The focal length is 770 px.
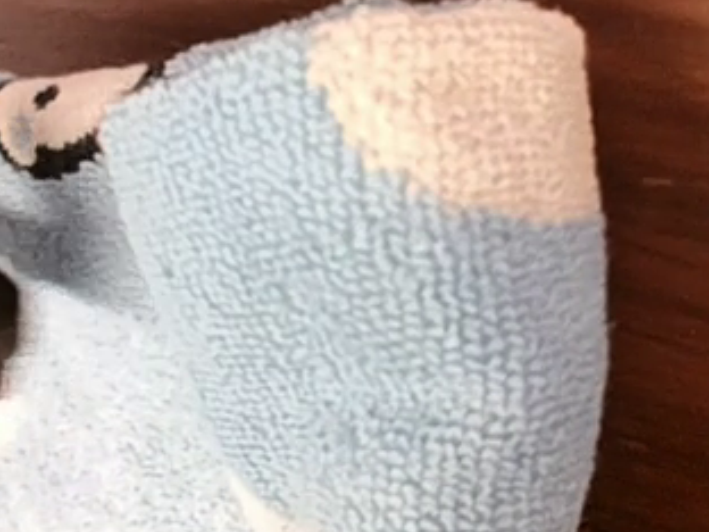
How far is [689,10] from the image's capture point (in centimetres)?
8.2

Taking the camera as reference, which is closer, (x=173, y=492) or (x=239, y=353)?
(x=239, y=353)

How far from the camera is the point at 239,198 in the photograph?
7.2 centimetres

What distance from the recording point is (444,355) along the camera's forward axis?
0.209 feet

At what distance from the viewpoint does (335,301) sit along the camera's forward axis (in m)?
0.068

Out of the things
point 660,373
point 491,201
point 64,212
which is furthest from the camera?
point 64,212

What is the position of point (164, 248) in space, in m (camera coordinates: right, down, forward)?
(-0.020, -0.002, 0.080)

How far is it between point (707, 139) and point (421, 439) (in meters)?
0.050

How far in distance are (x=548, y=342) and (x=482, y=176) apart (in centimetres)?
1.5

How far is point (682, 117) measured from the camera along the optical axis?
0.085 metres

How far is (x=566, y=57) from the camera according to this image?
0.220 feet

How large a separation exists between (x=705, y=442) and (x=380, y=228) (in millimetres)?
55

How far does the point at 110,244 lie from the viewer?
0.110m

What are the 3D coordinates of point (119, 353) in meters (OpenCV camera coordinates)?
(-0.038, 0.014, 0.120)

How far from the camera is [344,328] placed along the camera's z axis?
68 mm

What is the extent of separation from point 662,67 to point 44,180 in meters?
0.089

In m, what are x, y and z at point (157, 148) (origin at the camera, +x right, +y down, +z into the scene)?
(-0.020, -0.012, 0.076)

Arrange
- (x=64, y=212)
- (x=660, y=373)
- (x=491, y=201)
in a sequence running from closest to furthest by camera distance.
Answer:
(x=491, y=201) → (x=660, y=373) → (x=64, y=212)

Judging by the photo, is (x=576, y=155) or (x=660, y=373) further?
(x=660, y=373)

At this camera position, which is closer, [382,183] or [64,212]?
[382,183]

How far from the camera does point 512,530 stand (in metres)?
0.065

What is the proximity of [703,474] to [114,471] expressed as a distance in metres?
0.096
